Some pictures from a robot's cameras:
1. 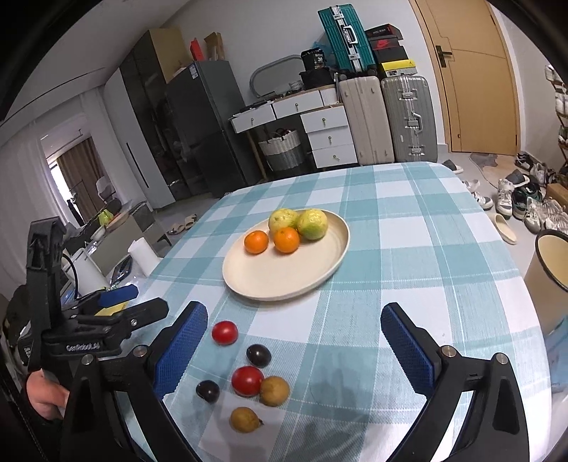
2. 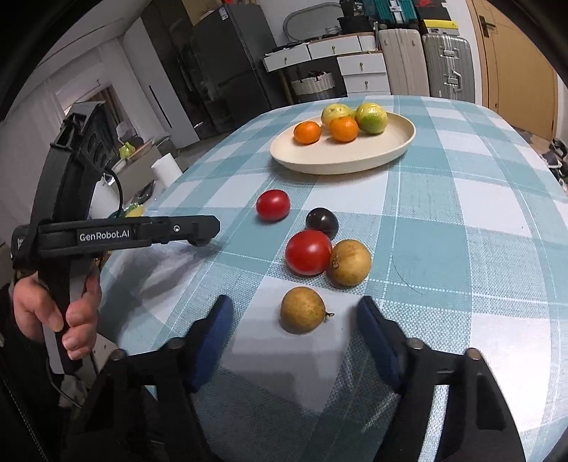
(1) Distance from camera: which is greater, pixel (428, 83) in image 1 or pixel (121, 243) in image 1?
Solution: pixel (428, 83) in image 1
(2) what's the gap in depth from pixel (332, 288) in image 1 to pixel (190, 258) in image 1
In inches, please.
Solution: about 7.0 inches
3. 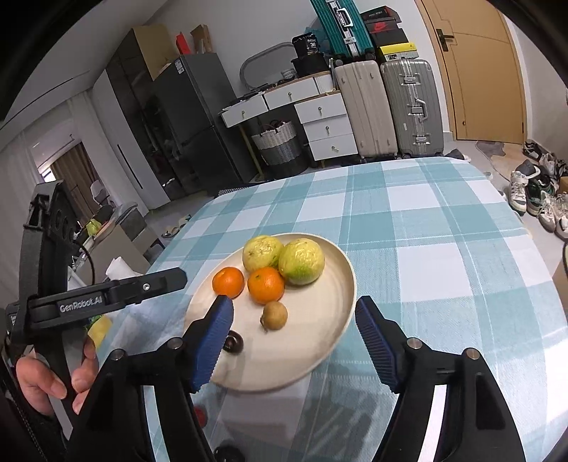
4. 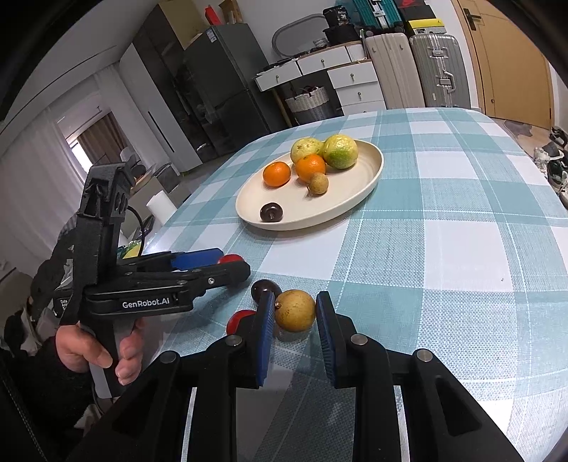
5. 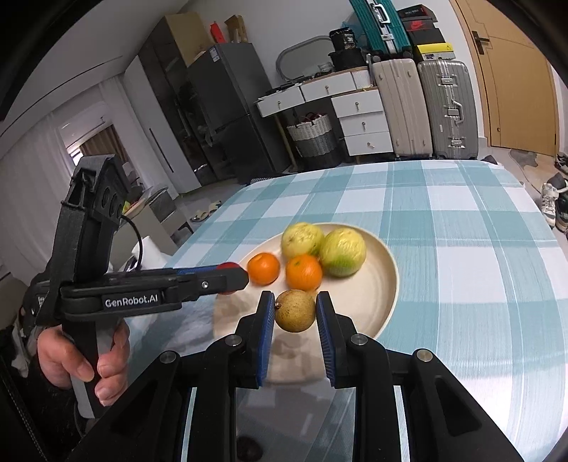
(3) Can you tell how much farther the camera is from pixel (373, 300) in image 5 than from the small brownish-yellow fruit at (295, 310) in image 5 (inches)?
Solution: about 3.0 inches
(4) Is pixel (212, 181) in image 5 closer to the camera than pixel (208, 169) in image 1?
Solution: no
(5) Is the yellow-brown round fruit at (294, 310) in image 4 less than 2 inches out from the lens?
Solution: no
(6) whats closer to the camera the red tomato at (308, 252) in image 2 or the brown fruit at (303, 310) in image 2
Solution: the brown fruit
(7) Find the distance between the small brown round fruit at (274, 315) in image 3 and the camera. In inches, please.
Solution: about 7.7 inches
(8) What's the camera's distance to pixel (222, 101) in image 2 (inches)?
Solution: about 75.3 inches
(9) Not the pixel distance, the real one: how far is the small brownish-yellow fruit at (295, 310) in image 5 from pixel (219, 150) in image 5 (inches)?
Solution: about 97.3 inches
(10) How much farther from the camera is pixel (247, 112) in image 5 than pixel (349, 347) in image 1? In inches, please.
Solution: 54.7 inches
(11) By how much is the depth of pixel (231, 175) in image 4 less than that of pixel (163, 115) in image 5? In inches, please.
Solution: 62.1 inches
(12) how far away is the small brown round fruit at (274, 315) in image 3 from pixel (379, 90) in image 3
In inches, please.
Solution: about 58.1 inches
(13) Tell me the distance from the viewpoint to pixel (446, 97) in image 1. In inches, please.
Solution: about 49.0 inches
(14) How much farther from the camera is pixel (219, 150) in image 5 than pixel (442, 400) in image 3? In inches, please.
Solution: 81.1 inches
